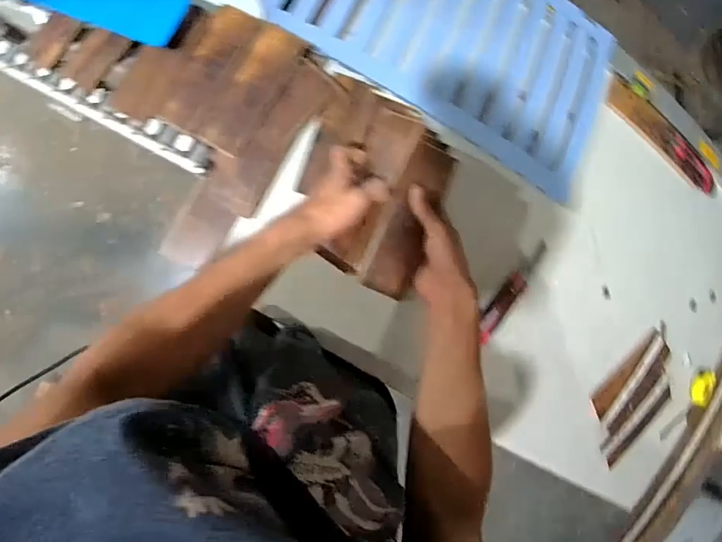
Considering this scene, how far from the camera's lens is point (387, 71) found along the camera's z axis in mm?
651

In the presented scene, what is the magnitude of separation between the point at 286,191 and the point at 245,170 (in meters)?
0.071

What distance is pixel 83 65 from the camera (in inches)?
20.86

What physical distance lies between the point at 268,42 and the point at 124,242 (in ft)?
3.396

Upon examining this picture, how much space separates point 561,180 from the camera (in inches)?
27.83

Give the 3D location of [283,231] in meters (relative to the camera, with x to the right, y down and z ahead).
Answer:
(-0.075, -0.038, 0.457)

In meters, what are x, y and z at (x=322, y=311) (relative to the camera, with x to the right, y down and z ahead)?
(-0.053, 0.056, 0.653)

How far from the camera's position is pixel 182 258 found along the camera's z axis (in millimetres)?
649

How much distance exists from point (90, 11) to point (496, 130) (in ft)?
1.977

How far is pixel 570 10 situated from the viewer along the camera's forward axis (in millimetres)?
675

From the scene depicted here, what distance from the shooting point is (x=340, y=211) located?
0.476m

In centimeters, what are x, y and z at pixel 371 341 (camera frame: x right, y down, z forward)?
(1.7, 10.0, 68.1)

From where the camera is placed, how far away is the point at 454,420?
0.466 metres

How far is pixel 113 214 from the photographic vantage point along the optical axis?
53.17 inches

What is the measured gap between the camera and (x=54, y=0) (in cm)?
47.3
